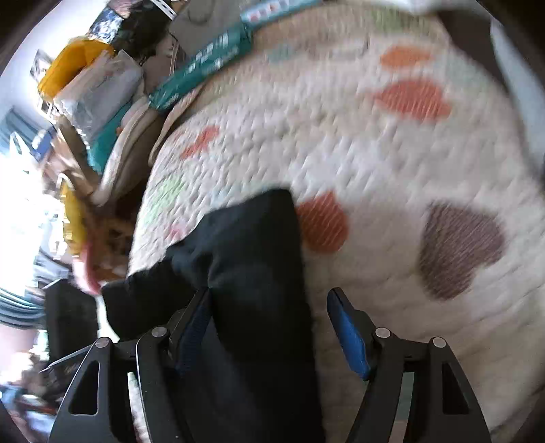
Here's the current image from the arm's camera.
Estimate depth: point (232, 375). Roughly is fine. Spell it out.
Twelve centimetres.
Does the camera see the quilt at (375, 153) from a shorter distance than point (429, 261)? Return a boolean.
False
